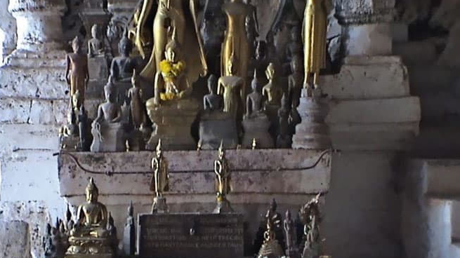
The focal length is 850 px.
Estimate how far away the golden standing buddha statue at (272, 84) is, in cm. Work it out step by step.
Edges: (272, 62), (272, 105)
Actual size ≈ 28.7 cm
Apparent size = 105 - 62 = 43 px
Depth = focal length × actual size / apparent size = 850 × 28.7 / 43 = 567.3 cm
